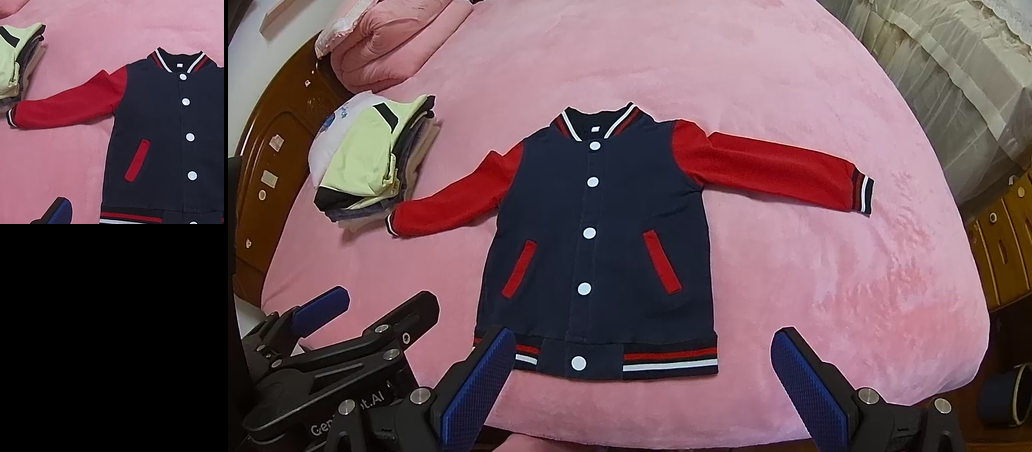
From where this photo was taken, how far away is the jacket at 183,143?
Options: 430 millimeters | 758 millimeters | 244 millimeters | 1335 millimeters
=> 430 millimeters
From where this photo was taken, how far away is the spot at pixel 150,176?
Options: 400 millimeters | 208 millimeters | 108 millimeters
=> 400 millimeters
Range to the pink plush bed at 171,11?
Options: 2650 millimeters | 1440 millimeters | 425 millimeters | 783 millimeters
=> 783 millimeters
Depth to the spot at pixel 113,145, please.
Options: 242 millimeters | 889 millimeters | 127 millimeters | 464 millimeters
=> 464 millimeters
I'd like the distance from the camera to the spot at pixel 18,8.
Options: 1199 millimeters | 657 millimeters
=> 1199 millimeters
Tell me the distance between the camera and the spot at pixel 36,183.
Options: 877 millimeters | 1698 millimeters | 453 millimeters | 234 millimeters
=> 453 millimeters
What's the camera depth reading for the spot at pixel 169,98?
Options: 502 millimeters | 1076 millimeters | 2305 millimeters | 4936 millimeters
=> 502 millimeters
